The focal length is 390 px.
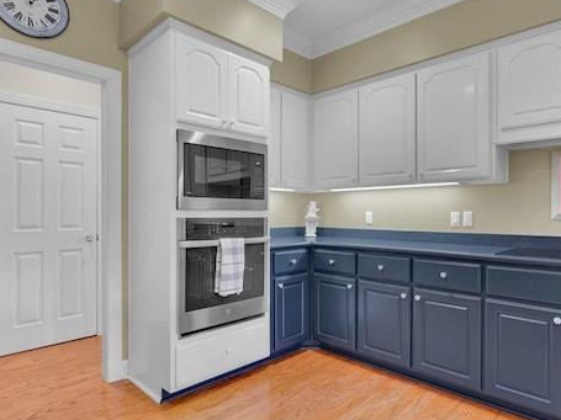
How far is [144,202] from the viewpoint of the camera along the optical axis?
2.62 meters

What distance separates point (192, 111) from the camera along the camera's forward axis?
2450mm

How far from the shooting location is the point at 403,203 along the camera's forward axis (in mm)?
3271

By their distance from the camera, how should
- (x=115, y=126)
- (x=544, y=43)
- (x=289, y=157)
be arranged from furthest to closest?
1. (x=289, y=157)
2. (x=115, y=126)
3. (x=544, y=43)

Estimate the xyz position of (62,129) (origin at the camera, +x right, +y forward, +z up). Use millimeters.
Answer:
(-1912, 3604, 710)

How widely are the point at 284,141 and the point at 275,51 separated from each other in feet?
2.73

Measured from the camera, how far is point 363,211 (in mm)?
3583

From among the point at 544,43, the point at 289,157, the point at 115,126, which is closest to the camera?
the point at 544,43

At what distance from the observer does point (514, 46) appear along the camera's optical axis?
7.83ft

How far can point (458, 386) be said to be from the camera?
235 centimetres

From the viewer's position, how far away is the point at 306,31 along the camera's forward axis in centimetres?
349

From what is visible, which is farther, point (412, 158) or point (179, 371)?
point (412, 158)

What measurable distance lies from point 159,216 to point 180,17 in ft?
3.93

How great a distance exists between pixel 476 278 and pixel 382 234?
120 cm

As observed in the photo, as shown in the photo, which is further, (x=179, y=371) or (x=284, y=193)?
(x=284, y=193)

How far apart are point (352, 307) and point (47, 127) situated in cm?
300

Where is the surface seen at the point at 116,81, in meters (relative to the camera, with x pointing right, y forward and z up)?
(-1.13, 2.79, 0.89)

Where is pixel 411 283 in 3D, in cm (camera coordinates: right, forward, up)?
(90, 257, -50)

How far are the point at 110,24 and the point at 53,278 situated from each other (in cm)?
219

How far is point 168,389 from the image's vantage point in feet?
7.87

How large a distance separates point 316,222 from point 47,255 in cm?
238

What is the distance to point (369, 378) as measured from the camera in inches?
105
